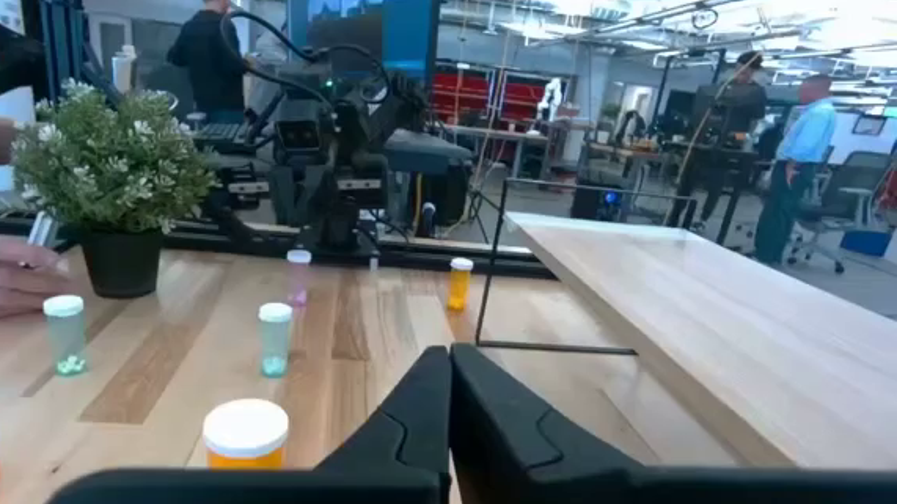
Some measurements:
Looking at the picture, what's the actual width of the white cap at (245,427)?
4.3 centimeters

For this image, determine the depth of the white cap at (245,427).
27.1 centimeters

